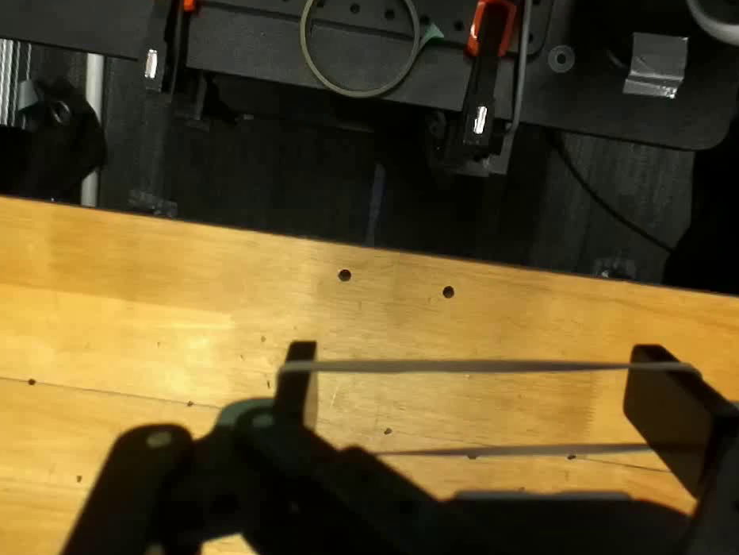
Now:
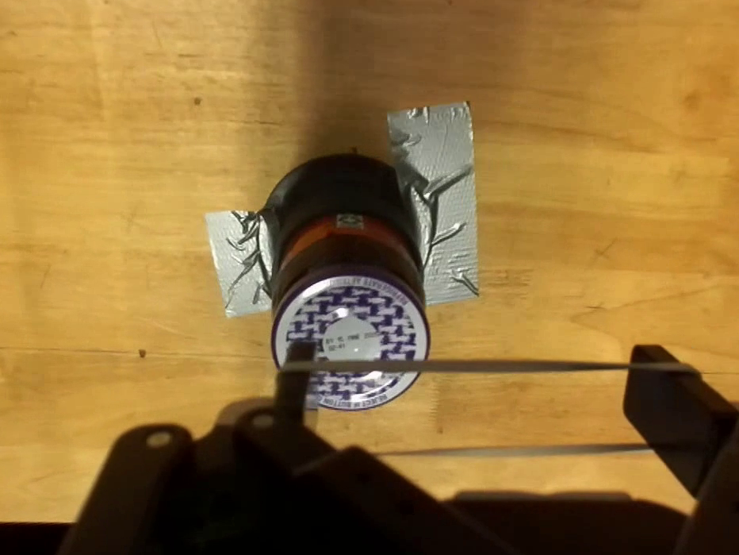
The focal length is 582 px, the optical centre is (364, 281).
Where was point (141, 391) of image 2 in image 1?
out of view
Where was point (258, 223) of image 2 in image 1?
out of view
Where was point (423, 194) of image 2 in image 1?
out of view
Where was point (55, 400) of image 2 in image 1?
out of view
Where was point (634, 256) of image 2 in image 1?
out of view
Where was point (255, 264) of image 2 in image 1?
out of view
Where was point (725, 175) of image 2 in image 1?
out of view
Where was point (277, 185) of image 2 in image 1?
out of view
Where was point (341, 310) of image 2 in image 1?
out of view
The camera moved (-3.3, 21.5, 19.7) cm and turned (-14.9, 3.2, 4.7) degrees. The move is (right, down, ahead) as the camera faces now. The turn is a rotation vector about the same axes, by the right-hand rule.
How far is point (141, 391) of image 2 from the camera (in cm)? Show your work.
Same point in image 1: out of view, so can't triangulate
Depth by eye ≈ 39.7 cm
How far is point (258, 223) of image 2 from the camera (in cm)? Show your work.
Same point in image 1: out of view, so can't triangulate
Depth by eye ≈ 35.5 cm
